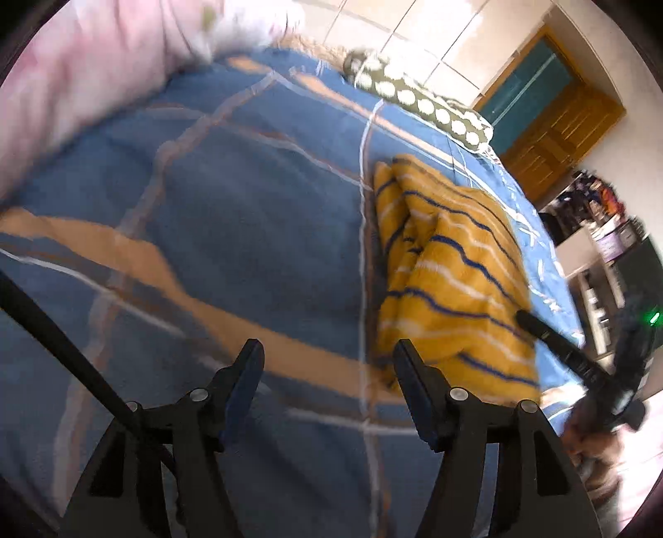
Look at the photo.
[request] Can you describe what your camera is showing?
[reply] A folded yellow cloth with dark stripes lies on a bed with a blue patterned cover, with black gripper fingers in front, a hand holding another black device at the right, and a wooden door behind.
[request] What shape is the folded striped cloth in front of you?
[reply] It is roughly rectangular, with rounded corners.
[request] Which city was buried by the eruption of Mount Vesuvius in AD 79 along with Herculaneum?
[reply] Pompeii was buried by that eruption.
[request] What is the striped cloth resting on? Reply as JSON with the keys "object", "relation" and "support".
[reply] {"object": "striped cloth", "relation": "on", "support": "bed"}
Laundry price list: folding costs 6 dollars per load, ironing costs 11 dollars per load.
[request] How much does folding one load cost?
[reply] Folding one load costs 6 dollars.
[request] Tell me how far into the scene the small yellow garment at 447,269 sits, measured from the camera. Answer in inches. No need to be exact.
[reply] 6
